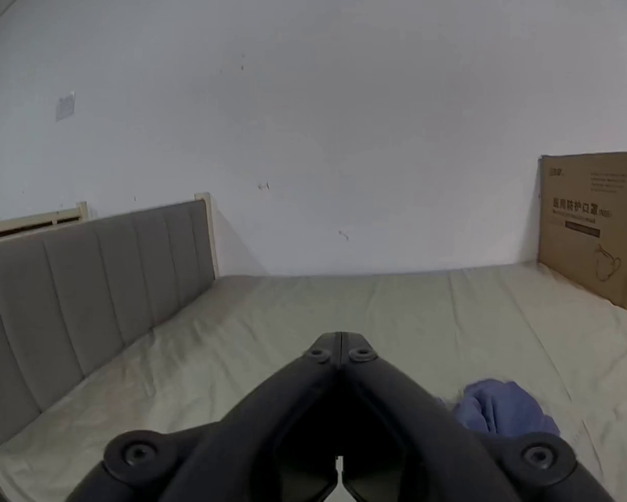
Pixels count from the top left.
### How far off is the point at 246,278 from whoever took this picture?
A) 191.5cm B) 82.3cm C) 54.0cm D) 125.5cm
D

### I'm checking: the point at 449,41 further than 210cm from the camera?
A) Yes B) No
B

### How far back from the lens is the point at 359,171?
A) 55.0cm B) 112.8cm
B

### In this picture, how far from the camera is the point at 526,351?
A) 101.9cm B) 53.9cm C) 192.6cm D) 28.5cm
B

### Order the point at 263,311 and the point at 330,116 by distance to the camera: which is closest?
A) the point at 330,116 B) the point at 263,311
B

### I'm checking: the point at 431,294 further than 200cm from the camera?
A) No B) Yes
A

